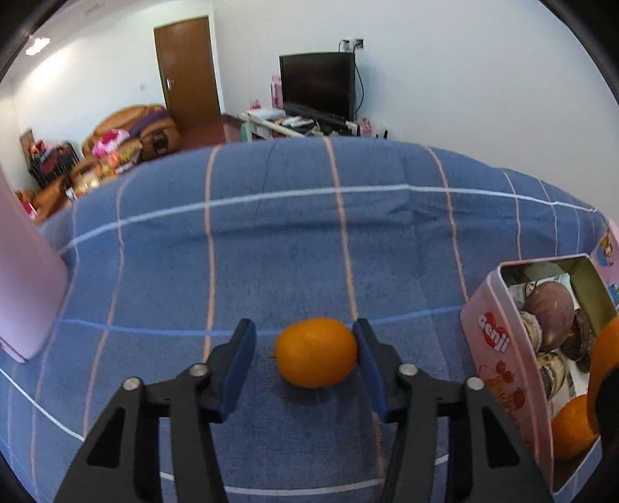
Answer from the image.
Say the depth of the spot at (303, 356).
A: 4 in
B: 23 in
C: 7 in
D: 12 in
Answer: A
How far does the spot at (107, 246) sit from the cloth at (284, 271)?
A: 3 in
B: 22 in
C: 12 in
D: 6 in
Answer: D
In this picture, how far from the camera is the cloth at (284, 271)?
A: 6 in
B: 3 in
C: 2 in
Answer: A
